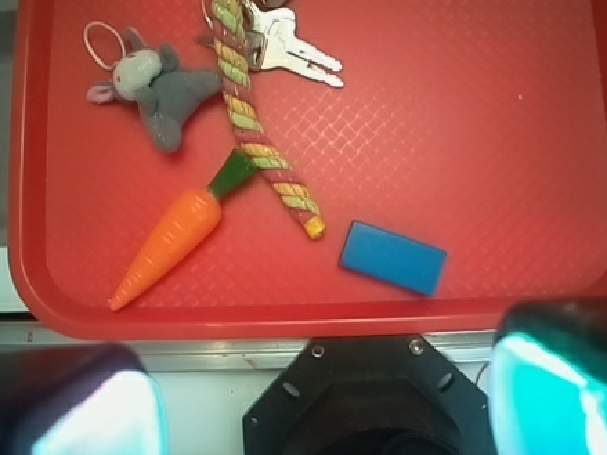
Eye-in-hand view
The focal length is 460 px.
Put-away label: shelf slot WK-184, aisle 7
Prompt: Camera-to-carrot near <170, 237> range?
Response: 0.277 m

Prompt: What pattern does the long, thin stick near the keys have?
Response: Twisted, multicoloured spiral stripes

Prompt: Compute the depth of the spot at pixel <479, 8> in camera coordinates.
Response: 0.299 m

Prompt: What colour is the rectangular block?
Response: The rectangular block is blue.

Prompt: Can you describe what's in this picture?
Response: A red tray holds a grey soft toy animal, some keys, a twisted multicoloured stick, a toy carrot and a blue block, with parts of a gripper at the bottom edge of the view.

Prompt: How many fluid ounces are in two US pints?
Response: There are 32 US fluid ounces in two US pints.

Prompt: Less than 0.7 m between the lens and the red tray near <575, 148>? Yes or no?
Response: yes

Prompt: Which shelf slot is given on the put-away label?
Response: The shelf slot is WK-184.

